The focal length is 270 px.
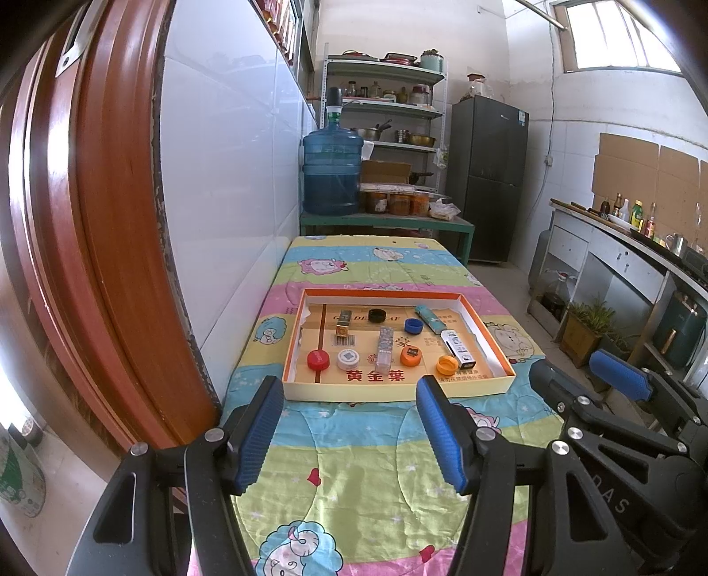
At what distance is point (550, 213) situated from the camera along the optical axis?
1.70 metres

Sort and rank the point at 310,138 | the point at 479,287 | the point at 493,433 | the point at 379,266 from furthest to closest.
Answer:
the point at 310,138 > the point at 379,266 > the point at 479,287 > the point at 493,433

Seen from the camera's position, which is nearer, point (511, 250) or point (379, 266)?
point (379, 266)

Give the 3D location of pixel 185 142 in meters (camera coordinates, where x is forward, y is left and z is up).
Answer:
(0.188, 0.157, 0.160)

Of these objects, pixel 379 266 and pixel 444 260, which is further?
pixel 444 260

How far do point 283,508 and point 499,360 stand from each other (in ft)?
1.10

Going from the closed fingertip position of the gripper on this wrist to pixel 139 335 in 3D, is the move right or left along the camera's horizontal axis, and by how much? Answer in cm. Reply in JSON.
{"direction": "left", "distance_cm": 16.3}

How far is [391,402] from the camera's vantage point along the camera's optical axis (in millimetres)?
311

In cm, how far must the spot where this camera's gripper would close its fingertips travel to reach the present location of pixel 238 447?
6.9

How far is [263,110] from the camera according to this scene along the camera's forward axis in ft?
1.35

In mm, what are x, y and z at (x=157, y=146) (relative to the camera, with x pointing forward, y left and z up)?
(148, 156, 132)

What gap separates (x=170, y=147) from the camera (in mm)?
167

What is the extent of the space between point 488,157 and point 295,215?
5.683ft

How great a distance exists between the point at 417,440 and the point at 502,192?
2302 millimetres

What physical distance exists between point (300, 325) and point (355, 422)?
191 mm

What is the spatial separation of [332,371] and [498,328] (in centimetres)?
32.3

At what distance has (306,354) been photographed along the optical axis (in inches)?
14.72

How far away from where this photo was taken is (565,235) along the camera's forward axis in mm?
1120

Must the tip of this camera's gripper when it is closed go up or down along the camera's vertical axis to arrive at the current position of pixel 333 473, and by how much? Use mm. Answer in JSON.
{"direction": "down", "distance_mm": 125}

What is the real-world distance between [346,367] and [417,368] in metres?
0.10

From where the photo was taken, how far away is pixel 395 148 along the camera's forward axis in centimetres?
195.8

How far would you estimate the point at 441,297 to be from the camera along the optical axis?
19.46 inches

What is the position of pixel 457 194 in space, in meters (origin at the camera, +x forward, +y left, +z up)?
(1.980, -0.890, 0.952)

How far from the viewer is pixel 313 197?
1118mm

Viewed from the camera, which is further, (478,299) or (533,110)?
(533,110)

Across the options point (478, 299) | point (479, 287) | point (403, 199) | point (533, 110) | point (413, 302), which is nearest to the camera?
point (413, 302)

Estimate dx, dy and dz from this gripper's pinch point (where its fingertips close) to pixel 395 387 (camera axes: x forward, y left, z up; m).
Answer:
(0.165, -0.051, -0.053)
